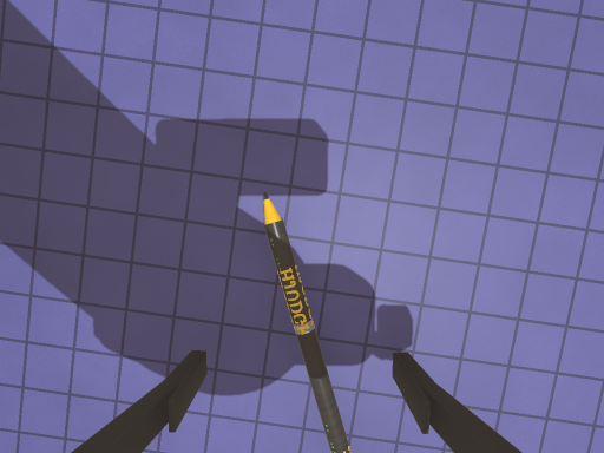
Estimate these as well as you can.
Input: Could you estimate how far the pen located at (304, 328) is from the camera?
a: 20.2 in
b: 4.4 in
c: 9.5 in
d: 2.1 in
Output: b
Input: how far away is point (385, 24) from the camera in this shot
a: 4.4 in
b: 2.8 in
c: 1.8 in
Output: a
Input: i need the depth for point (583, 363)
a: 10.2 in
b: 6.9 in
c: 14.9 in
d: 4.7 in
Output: d
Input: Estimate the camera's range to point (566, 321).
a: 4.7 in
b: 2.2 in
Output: a
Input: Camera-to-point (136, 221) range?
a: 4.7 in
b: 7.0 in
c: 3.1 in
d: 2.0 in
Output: a
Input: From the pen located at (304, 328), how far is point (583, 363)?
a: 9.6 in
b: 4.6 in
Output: b
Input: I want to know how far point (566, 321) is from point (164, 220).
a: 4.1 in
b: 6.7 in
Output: b
